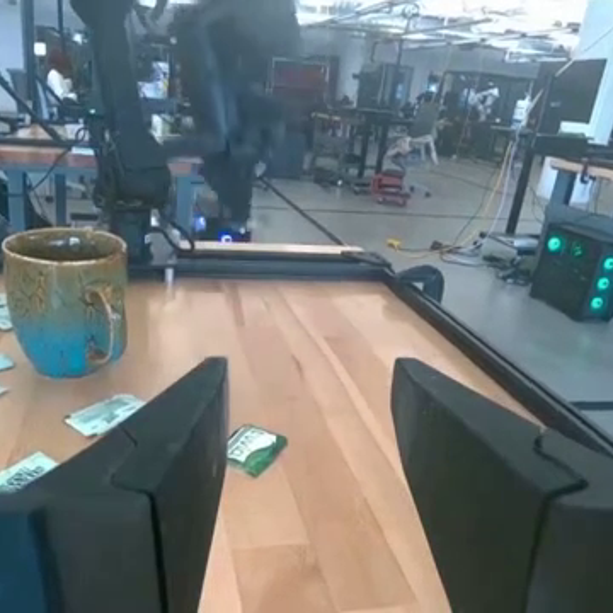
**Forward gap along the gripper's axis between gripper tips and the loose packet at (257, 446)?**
Looks like 24.9 cm.

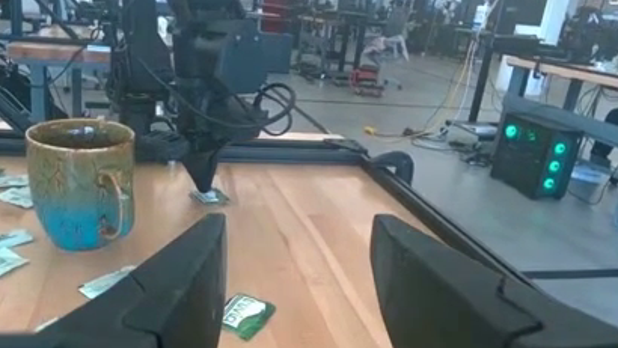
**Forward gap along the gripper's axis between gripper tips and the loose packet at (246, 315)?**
Looks like 23.8 cm.

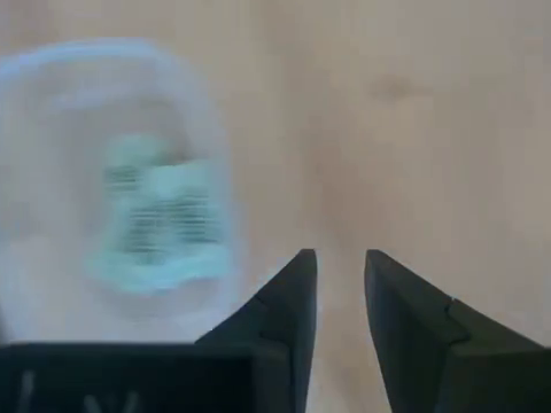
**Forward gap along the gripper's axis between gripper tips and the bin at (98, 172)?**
Looks like 8.6 cm.

